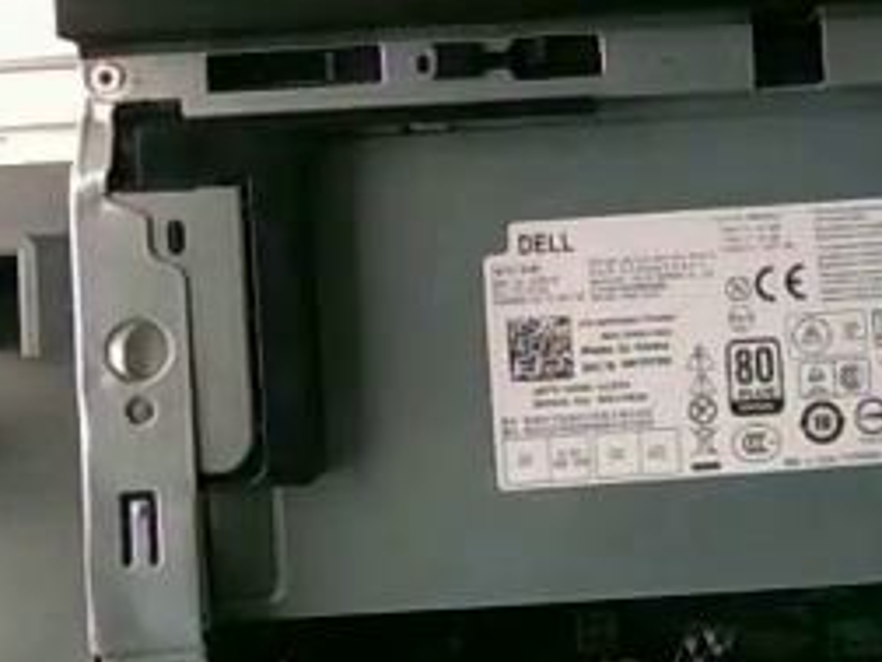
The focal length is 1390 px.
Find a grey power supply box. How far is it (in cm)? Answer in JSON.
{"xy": [659, 348], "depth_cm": 22.2}
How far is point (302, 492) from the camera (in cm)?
22.0
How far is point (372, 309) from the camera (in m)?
0.221
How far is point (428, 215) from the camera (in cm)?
22.1
